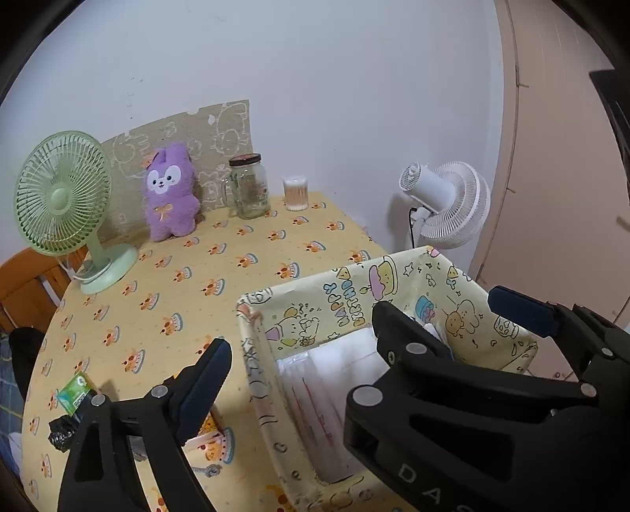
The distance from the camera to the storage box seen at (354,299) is 0.22 meters.
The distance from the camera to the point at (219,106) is 0.44 meters.
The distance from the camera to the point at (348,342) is 0.22 meters.
